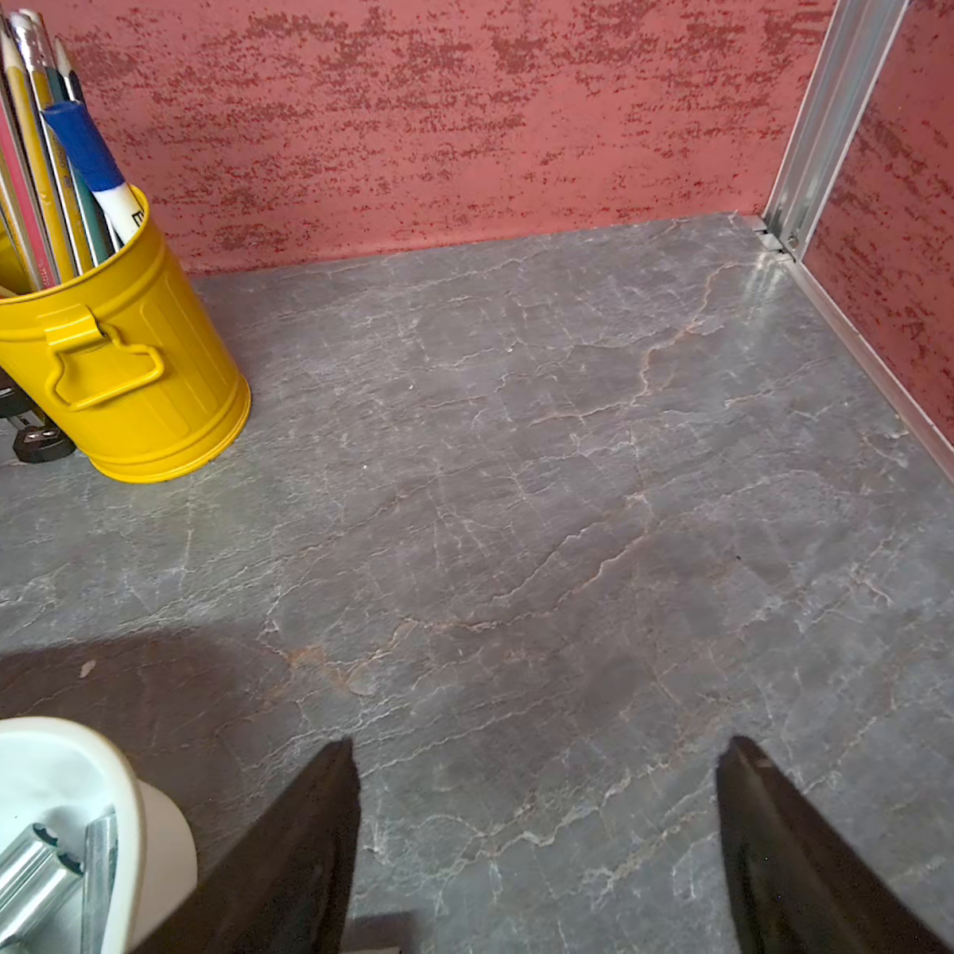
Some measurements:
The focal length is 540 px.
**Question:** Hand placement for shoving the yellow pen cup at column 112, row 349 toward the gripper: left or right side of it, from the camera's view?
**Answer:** left

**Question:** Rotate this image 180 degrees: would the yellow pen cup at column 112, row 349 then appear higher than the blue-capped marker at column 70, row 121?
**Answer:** yes

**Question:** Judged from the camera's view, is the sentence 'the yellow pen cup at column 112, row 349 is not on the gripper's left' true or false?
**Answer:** false

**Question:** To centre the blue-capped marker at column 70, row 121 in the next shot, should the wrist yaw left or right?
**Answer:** left

